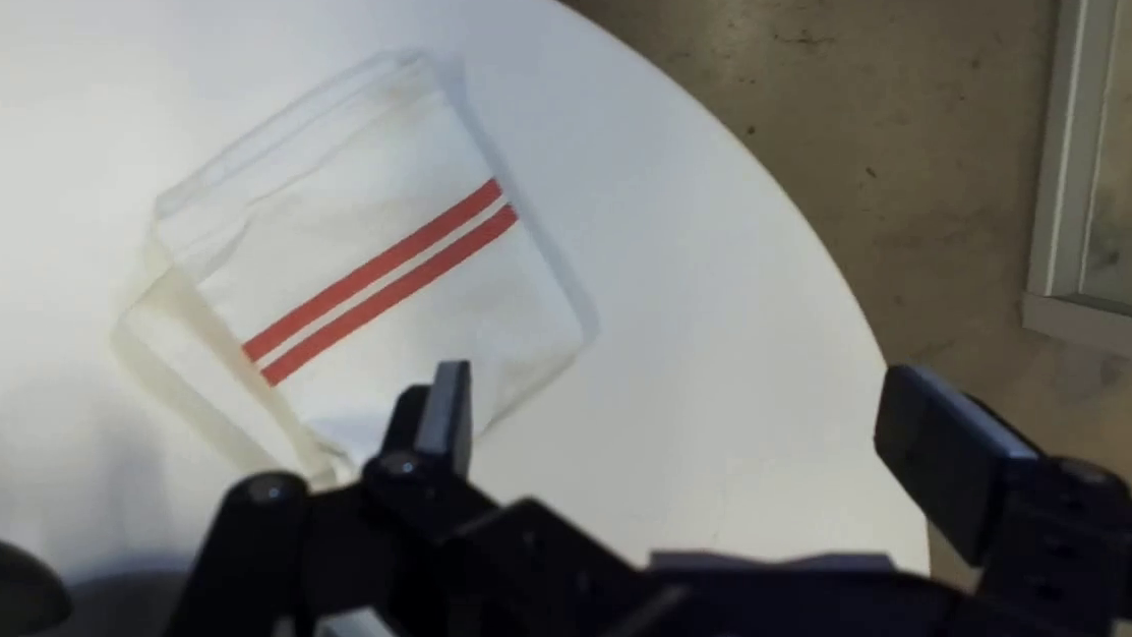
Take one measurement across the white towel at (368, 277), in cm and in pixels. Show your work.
Real span ≈ 19.2 cm
Opposite edges: (166, 399), (504, 196)
Apparent span = sqrt((504 - 166)^2 + (399 - 196)^2) = 394 px
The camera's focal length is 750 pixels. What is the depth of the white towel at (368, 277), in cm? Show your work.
Distance from the camera = focal length * real span / apparent span = 750 * 19.2 / 394 = 36.5 cm
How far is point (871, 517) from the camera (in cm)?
46.3
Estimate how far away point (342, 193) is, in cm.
35.6
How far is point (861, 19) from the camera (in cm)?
120.4
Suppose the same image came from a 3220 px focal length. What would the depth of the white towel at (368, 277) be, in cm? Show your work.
Distance from the camera = focal length * real span / apparent span = 3220 * 19.2 / 394 = 156.9 cm
